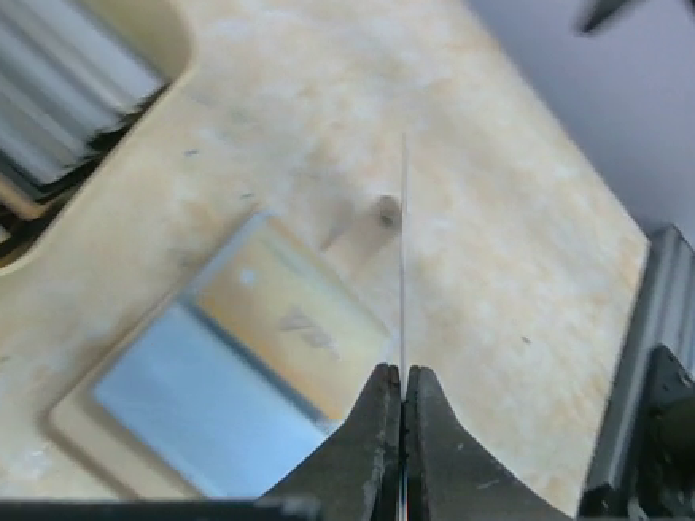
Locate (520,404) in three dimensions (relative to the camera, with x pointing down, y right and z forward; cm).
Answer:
(9.1, 11.0, 42.3)

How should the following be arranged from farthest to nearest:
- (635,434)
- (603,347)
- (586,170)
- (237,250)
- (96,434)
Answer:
(586,170) → (603,347) → (635,434) → (237,250) → (96,434)

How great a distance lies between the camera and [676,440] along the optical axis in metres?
0.469

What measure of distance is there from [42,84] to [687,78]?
60.4 centimetres

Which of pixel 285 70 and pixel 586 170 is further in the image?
pixel 586 170

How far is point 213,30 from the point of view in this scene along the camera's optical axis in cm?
40.4

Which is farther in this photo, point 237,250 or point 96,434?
point 237,250

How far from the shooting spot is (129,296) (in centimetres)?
29.2

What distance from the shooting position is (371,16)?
0.526 meters

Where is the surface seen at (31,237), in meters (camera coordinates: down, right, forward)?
(-0.008, -0.113, 0.257)

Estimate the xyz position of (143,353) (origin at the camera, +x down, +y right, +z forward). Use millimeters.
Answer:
(37, -79, 273)

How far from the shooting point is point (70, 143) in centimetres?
27.3

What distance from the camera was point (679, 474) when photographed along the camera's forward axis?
470mm

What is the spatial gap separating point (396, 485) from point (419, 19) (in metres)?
0.542

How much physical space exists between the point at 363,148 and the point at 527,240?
0.160 m

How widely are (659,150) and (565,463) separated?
0.421m

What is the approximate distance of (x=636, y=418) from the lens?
487mm

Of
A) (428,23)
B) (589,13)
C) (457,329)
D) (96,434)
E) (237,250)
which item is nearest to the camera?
(589,13)

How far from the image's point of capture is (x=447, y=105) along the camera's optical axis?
53.7 cm

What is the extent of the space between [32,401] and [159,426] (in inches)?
1.75

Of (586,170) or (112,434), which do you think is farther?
(586,170)

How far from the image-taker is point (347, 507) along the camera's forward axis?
0.074m

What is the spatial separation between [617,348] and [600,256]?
0.092m
